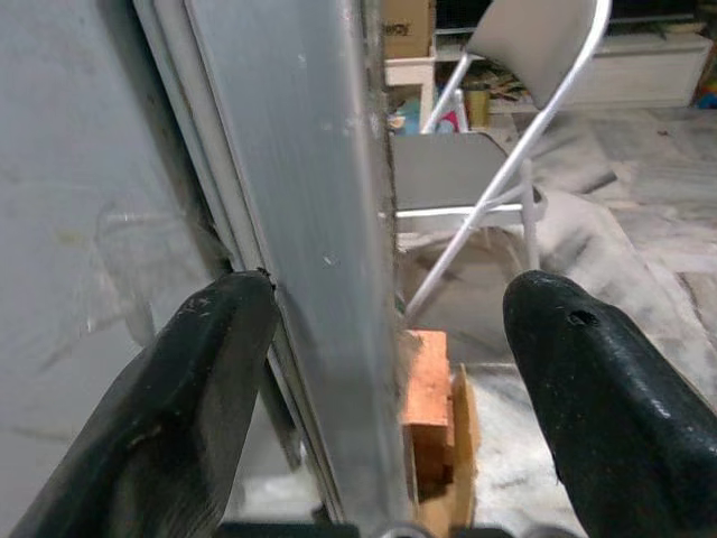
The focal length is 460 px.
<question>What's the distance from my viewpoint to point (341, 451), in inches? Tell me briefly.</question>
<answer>Depth: 6.0 inches.</answer>
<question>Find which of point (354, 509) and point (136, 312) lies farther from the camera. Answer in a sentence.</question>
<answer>Point (354, 509) is the more distant one.</answer>
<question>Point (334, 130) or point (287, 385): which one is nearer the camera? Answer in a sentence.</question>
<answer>Point (334, 130) sits closer.</answer>
